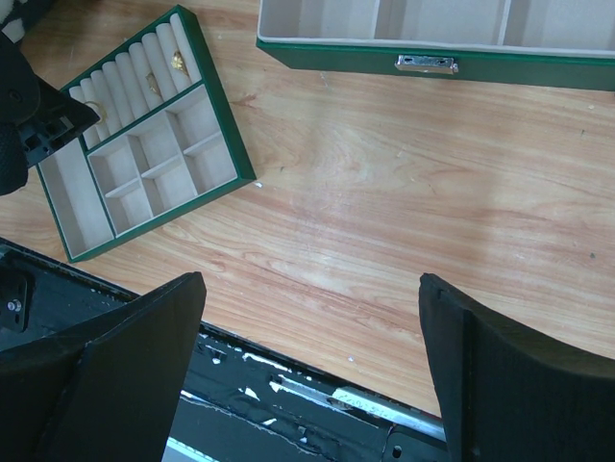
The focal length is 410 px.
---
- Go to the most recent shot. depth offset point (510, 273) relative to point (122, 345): 19.2 cm.
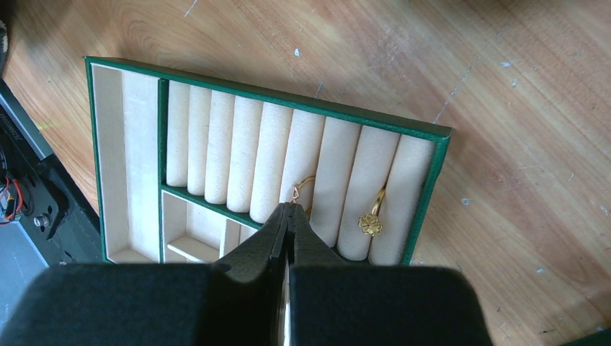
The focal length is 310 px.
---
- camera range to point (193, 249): 20.3 cm.
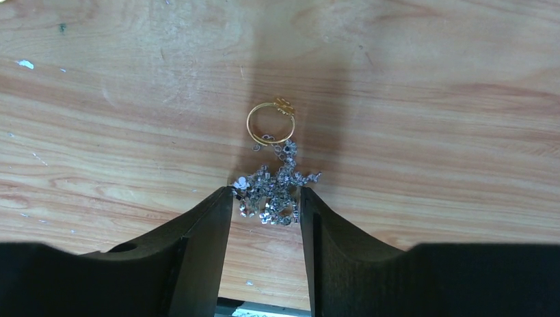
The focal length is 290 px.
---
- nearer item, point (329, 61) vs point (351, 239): Point (351, 239).
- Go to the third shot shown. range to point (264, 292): 19.3 cm.
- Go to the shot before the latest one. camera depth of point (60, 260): 32.5 cm.
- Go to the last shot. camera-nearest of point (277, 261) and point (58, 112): Point (58, 112).
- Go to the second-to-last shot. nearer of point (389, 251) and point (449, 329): Point (449, 329).
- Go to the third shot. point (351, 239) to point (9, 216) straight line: 19.7 cm.
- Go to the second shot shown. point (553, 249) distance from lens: 12.3 cm.
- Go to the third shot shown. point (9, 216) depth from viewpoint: 16.8 cm.
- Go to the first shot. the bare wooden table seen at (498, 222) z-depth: 28.5 cm.
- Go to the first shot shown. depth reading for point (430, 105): 29.5 cm.
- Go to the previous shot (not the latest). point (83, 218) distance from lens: 29.1 cm.
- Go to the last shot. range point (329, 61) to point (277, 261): 11.9 cm.
